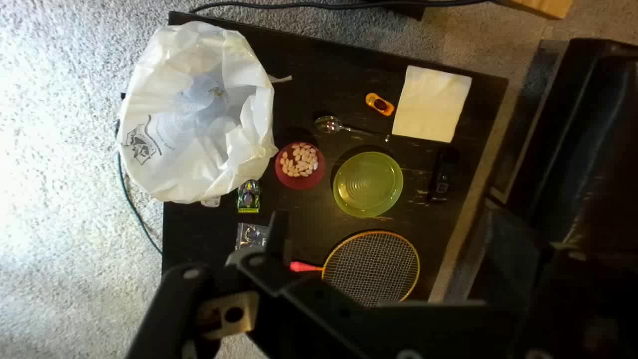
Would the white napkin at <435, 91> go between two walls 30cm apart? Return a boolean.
true
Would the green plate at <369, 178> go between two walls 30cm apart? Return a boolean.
true
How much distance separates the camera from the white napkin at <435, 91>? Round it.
It's roughly 88cm from the lens.
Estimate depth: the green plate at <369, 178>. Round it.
The depth is 95cm.
